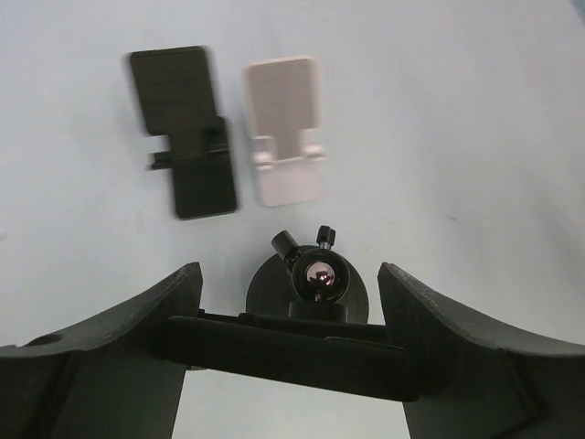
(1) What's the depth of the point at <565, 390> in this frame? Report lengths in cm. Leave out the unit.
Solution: 5.2
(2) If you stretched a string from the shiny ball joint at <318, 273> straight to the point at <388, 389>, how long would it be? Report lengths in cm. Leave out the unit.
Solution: 14.2
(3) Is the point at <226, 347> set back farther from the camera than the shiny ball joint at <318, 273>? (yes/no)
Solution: No
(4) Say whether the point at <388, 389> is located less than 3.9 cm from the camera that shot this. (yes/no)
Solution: No
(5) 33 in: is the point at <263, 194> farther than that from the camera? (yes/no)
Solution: No
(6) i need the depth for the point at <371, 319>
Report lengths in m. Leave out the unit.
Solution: 0.356
